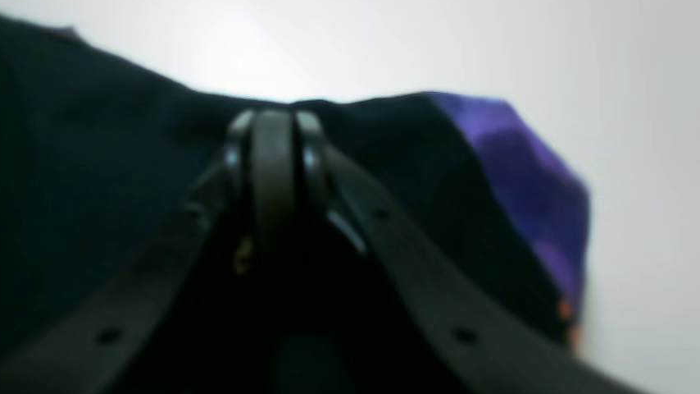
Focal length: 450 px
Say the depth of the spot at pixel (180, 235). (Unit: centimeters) The camera is 7.6 cm from the spot at pixel (180, 235).
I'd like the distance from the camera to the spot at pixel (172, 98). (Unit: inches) Depth: 5.5 in.
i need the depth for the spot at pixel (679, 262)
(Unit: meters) Roughly 0.140 m.
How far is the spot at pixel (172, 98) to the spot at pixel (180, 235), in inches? They're about 3.1 in apart.
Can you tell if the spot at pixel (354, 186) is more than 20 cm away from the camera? No.
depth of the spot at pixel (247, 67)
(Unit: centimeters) Roughly 16.0 cm from the viewpoint.
